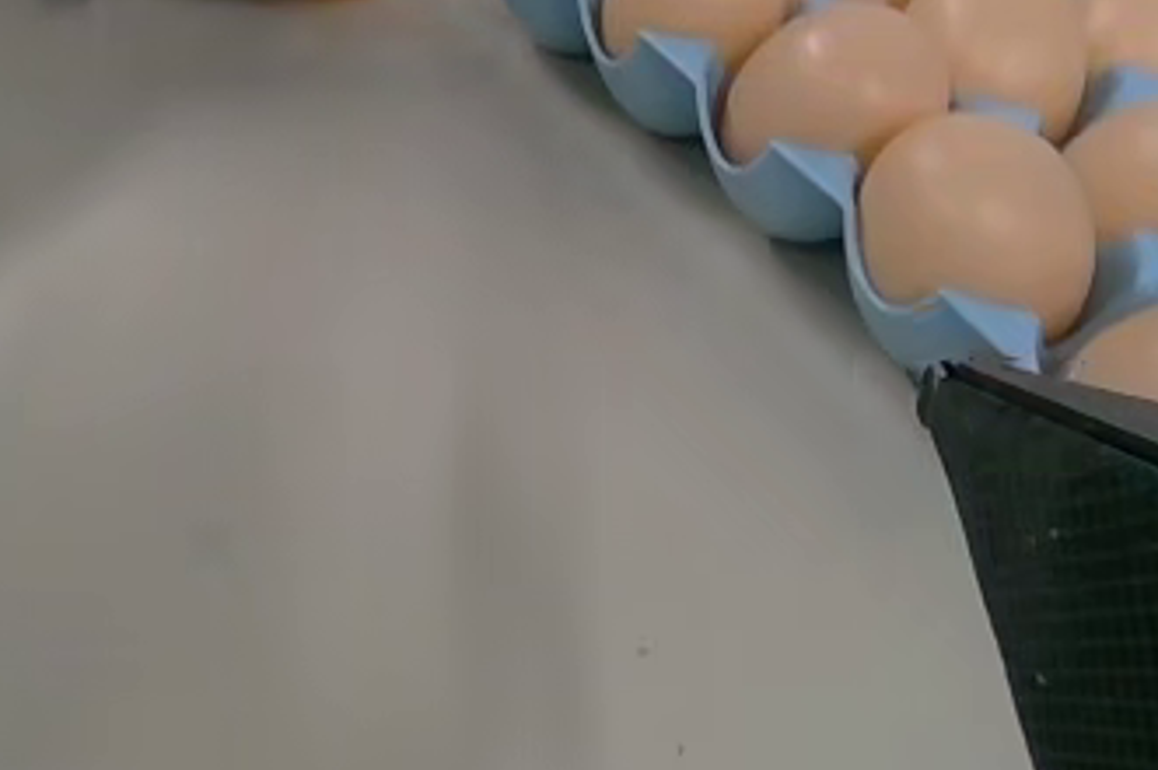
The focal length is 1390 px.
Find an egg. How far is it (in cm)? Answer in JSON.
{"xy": [974, 208], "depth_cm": 27.4}
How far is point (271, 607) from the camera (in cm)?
22.1
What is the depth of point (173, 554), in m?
0.228
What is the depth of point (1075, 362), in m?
0.261
